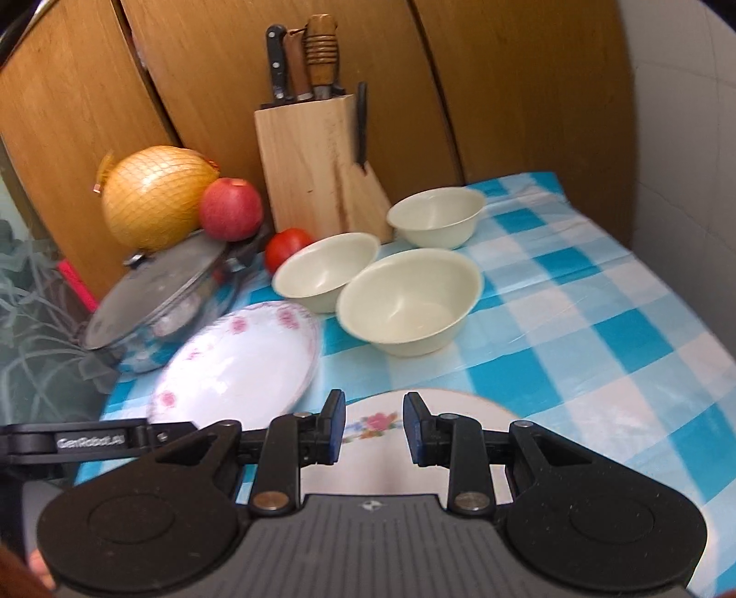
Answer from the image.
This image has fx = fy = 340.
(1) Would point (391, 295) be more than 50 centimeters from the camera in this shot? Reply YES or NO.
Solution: NO.
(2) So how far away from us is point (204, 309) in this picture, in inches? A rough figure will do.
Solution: 14 inches.
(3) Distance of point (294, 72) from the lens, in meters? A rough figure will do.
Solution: 0.34 meters.
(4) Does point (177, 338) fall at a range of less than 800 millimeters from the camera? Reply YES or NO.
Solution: YES.
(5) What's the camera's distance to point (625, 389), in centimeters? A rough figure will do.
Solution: 19 centimeters.
